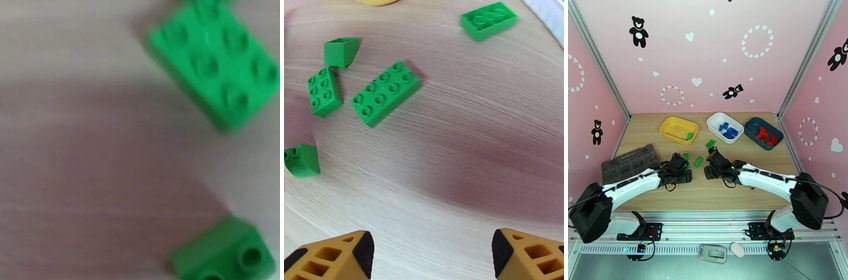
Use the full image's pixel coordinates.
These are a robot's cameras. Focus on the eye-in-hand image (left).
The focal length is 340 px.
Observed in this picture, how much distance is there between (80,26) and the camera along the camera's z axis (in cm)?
13.8

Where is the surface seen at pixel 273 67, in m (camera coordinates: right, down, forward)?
(0.049, -0.028, 0.119)

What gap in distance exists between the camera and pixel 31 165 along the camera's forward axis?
0.134 m

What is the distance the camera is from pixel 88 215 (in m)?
0.134

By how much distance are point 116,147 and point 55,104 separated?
31mm

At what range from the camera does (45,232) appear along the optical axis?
5.22 inches

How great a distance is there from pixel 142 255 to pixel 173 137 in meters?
0.049

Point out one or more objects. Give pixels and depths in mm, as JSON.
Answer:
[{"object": "six-stud brick", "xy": [216, 64], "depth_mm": 118}, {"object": "two-stud brick", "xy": [222, 265], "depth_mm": 105}]

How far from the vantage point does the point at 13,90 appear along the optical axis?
13.6cm

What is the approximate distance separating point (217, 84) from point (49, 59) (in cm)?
6.9

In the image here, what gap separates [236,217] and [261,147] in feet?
0.102

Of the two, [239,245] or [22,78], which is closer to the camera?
[239,245]

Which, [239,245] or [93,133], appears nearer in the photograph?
[239,245]

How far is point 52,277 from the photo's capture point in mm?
131

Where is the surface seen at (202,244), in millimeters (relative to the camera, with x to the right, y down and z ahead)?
(23, 39, 124)

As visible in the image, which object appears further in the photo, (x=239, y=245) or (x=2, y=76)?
(x=2, y=76)

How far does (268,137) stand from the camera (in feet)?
0.455

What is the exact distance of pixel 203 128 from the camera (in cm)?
13.8
